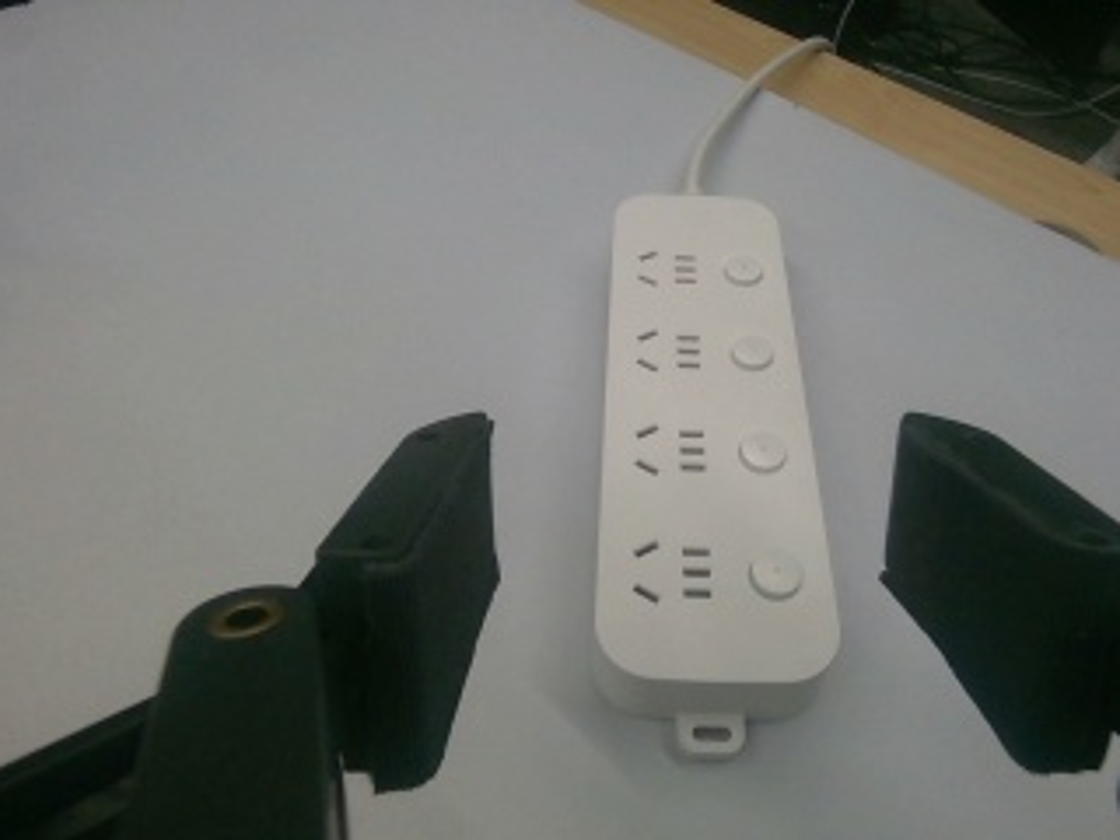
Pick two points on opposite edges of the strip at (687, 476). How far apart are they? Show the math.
Real span ≈ 6.6 cm
Endpoints: (603, 476), (817, 476)
Span in the image = 817 - 603 = 214 px
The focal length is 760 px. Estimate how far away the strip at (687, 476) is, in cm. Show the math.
Distance from the camera = focal length × real span / span in the image = 760 × 6.6 / 214 = 23.4 cm
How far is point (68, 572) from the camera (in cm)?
24.3
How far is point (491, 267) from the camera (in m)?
0.333
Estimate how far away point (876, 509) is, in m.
0.266
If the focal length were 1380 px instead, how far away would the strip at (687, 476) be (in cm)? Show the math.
Distance from the camera = focal length × real span / span in the image = 1380 × 6.6 / 214 = 42.6 cm
